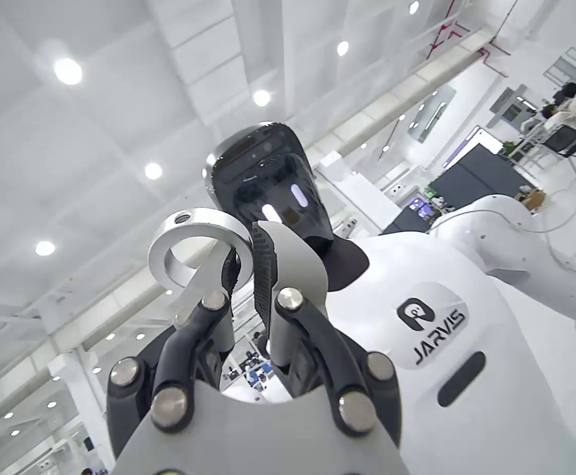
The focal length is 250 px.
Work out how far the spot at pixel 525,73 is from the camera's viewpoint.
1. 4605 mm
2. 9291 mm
1. 4605 mm
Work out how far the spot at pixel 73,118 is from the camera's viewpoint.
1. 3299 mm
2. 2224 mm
2. 2224 mm
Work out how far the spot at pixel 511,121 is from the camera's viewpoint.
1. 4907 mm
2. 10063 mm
1. 4907 mm
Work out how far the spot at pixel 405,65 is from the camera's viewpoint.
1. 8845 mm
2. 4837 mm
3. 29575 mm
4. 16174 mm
2. 4837 mm
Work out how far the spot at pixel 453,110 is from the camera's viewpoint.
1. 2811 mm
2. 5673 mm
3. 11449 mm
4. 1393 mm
2. 5673 mm
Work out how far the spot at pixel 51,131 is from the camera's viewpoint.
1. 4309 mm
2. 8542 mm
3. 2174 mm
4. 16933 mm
3. 2174 mm
